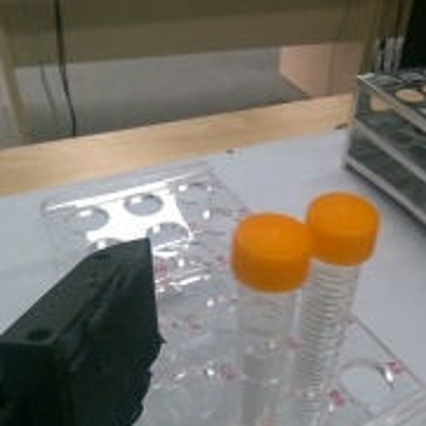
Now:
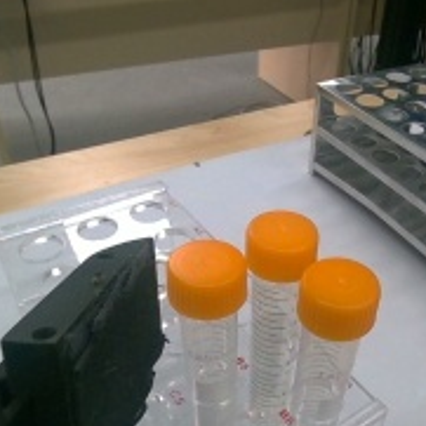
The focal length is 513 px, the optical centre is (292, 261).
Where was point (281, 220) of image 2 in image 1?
[341, 201]
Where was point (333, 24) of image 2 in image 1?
[357, 25]
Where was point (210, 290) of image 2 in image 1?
[277, 262]
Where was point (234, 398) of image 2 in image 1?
[282, 378]
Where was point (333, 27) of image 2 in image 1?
[357, 27]
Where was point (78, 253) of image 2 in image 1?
[122, 228]
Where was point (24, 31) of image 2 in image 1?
[53, 16]
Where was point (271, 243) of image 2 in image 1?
[331, 224]
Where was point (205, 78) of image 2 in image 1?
[227, 72]
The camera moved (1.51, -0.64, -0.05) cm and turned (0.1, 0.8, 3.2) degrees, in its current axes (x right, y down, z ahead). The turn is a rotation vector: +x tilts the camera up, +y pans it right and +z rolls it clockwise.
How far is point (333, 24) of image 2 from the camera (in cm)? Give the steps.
In image 1: (357, 25)
Lens distortion: small
Corrected for the turn = (357, 25) rotated by (-0.1, -0.8, -3.2) degrees = (336, 23)
Disparity in x = 336 - 333 = 3 px, too small to triangulate
Depth by eye ≈ 169.0 cm
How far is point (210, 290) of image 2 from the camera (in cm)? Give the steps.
In image 1: (277, 262)
Lens distortion: small
Corrected for the turn = (277, 262) rotated by (-0.1, -0.8, -3.2) degrees = (270, 264)
Disparity in x = 270 - 210 = 60 px
Pixels from centre = 270 - 292 = -22 px
Depth = (focal length * move right - pixels from centre * move ahead) / disparity = (513 * 1.51 - (-22) * (-0.05)) / 60 = (774.63 - 1.1) / 60 = 773.53 / 60 = 12.9 cm
